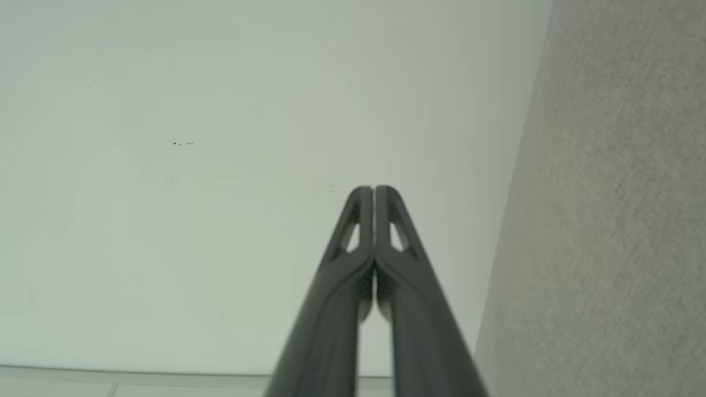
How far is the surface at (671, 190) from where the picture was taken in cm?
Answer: Approximately 17.9 centimeters.
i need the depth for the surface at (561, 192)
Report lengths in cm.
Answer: 29.0 centimeters.
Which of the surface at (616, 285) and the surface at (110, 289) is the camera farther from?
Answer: Looks like the surface at (110, 289).
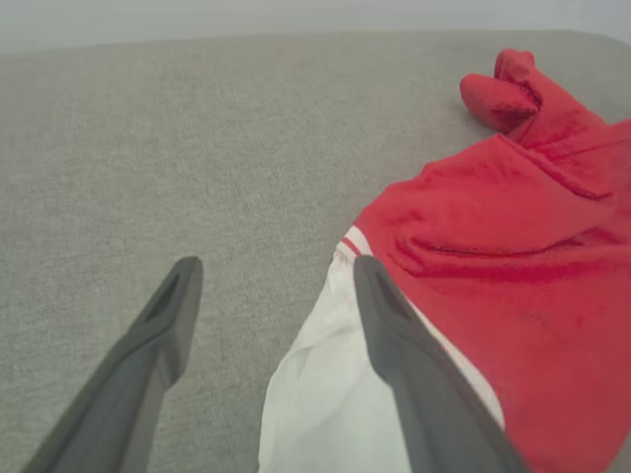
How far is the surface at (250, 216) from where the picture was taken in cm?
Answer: Approximately 23.0 centimeters.
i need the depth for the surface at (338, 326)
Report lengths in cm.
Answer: 19.5 centimeters.
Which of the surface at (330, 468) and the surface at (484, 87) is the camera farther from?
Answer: Looks like the surface at (484, 87).
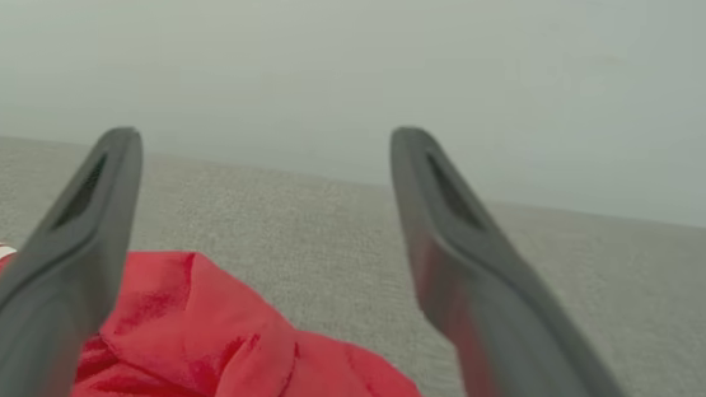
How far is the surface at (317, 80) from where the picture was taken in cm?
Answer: Approximately 62.2 centimeters.
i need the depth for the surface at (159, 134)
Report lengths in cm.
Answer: 66.3 centimeters.
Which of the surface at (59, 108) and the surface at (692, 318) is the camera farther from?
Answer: Looks like the surface at (59, 108).
